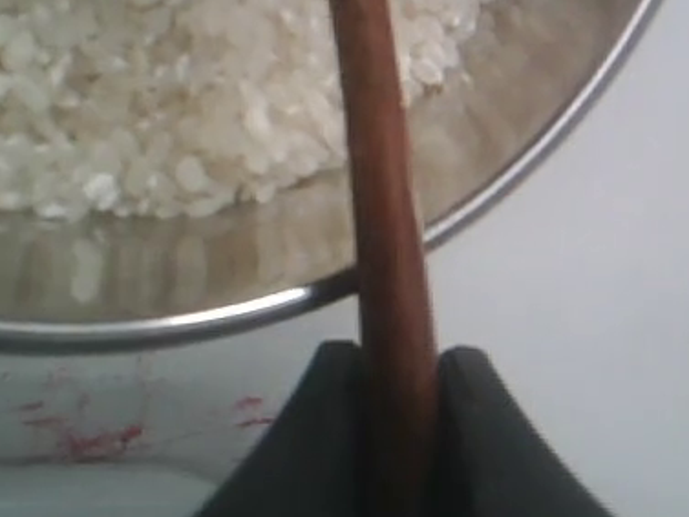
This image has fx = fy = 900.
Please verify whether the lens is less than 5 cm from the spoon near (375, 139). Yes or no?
no
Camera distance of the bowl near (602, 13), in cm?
11.9 cm
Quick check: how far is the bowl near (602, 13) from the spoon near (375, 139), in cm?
4.2 cm
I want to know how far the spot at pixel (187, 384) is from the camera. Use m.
0.174 m
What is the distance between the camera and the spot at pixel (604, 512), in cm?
8.6 cm
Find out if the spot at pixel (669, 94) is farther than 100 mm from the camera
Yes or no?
yes
